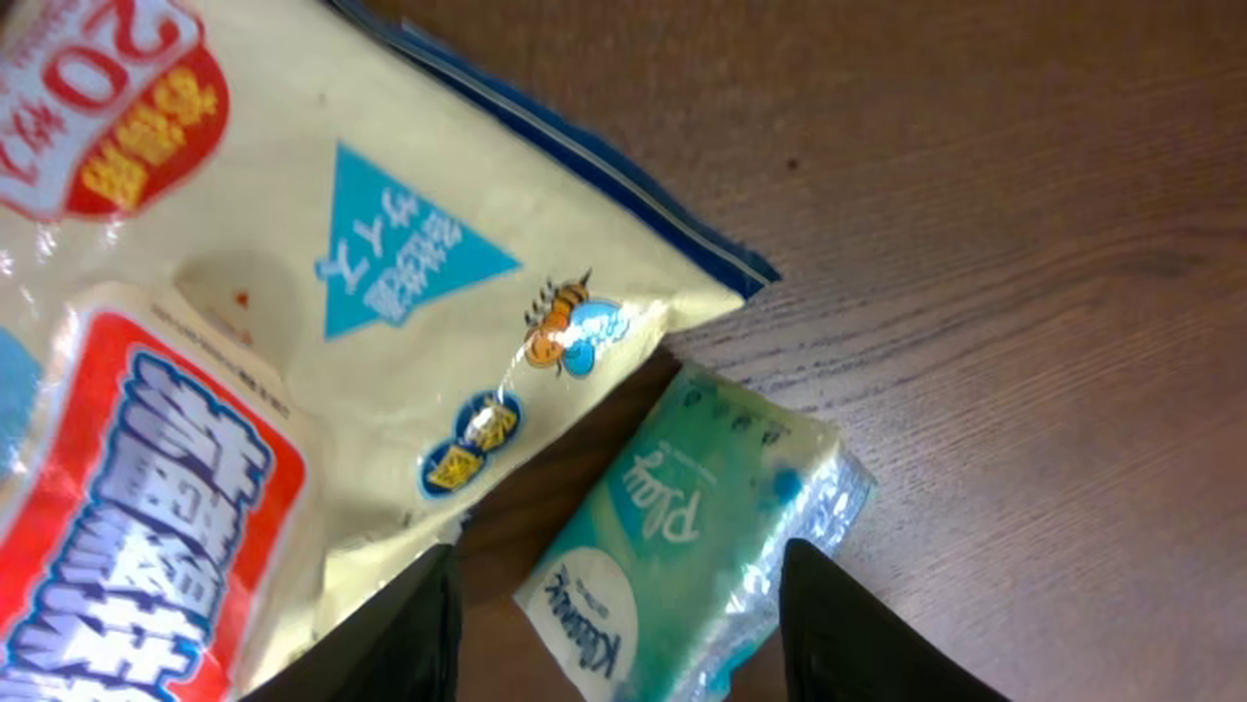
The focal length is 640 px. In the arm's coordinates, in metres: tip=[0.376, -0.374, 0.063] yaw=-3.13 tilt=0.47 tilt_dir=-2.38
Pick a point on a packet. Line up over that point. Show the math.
Packet: pixel (340, 281)
Spot straight below the gripper: (525, 450)
Gap right in the image ≈ -0.038 m
Gap up in the image ≈ 0.043 m
Image right, in the arm's axes = (cos(yaw), sin(yaw)) = (cos(-3.13), sin(-3.13)) = (-1.000, -0.012)
Image up, in the arm's axes = (-sin(yaw), cos(yaw)) = (0.012, -1.000)
Move = gap right · image right + gap up · image up = -0.038 · (-1.000, -0.012) + 0.043 · (0.012, -1.000) = (0.039, -0.043) m
Target = tip + move = (0.376, -0.374) + (0.039, -0.043) = (0.415, -0.417) m
Length of the move = √(0.039² + (-0.043)²) = 0.058 m
Lined up before the move (within 0.02 m)? 0.058 ≥ 0.02, so no
